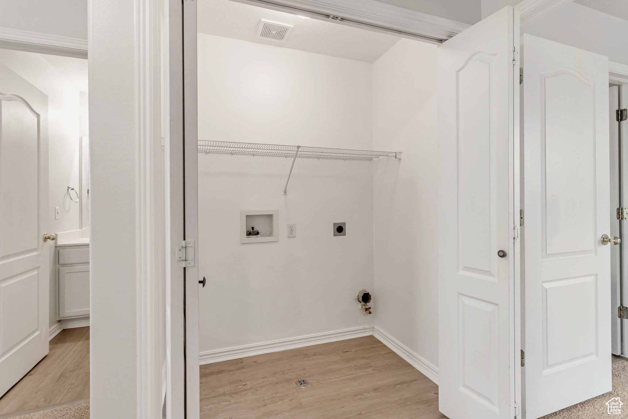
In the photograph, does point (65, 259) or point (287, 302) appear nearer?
point (65, 259)

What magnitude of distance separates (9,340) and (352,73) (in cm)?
292

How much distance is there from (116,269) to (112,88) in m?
0.66

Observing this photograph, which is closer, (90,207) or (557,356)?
(90,207)

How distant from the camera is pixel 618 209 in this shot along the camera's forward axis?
221 cm

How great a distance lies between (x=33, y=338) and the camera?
5.03 feet

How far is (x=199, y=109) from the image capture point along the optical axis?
229 cm

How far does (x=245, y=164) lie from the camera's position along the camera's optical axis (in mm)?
2414

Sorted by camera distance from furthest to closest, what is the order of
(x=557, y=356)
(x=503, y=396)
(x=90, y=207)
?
(x=557, y=356) → (x=503, y=396) → (x=90, y=207)

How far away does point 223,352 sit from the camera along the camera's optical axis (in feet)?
7.65

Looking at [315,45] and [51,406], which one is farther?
[315,45]

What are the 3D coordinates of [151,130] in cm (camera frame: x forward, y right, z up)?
(110, -60, 29)

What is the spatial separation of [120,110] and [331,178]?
1.81 meters

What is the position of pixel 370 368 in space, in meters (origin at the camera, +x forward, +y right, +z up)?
(2.21, 0.42, -1.18)

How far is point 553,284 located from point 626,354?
1.37 meters

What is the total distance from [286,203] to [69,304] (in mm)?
1534

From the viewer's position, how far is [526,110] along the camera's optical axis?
153 centimetres

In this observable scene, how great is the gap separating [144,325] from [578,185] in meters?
2.27

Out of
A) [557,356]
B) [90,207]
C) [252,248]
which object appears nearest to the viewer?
[90,207]

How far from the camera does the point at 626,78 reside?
1.98m

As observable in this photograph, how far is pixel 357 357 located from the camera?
2363mm

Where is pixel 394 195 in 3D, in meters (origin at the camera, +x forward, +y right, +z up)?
(2.52, 0.68, 0.11)

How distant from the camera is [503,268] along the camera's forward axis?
4.43ft
